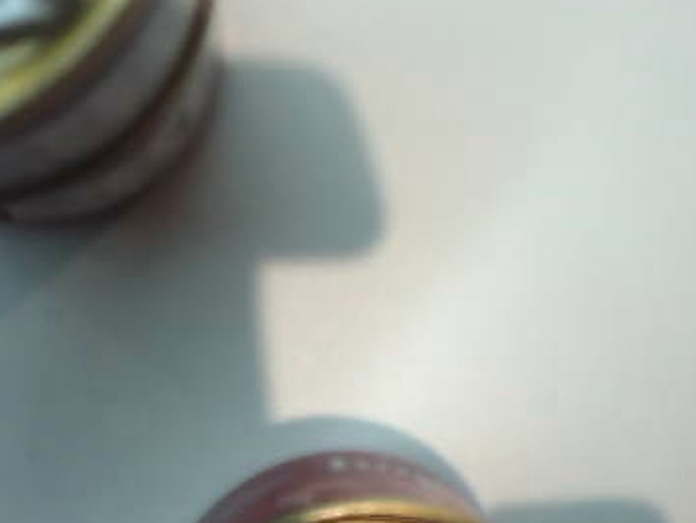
[request] Let me check the distance from pixel 380,152 to pixel 347,276. [millimeters]
[reply] 19 millimetres
[request] Between pixel 527,115 and pixel 415,201, what's the distance, in millimeters?
[reply] 21 millimetres
[request] Say the depth of pixel 527,115. [millimeters]
[reply] 134 millimetres
